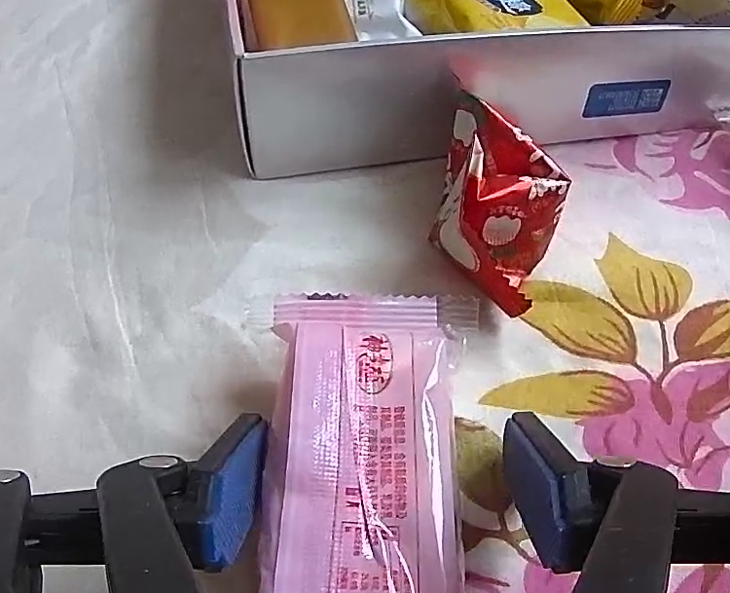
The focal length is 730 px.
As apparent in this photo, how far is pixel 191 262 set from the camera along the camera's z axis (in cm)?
20.5

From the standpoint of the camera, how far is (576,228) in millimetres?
218

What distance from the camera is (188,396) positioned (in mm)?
178

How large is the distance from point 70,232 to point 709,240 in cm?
20.2

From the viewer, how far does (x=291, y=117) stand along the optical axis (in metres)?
0.21

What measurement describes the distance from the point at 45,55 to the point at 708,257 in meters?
0.26

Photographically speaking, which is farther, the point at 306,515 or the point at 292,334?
the point at 292,334

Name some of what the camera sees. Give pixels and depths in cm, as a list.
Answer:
- white box (529,82): 21.5 cm
- pink snack packet (367,459): 14.0 cm

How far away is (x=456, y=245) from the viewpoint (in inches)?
7.47

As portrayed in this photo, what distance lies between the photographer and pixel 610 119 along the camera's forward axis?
0.23m

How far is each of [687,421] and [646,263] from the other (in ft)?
0.18

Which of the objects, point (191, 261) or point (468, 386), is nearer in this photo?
point (468, 386)

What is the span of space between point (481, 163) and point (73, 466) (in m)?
0.13

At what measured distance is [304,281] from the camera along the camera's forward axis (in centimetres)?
20.2

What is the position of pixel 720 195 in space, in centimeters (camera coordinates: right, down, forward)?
(12.2, -3.4, 22.6)

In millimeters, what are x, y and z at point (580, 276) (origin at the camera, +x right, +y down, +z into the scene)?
(62, -6, 204)

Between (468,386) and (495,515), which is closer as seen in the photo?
(495,515)

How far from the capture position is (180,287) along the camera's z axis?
19.9 cm
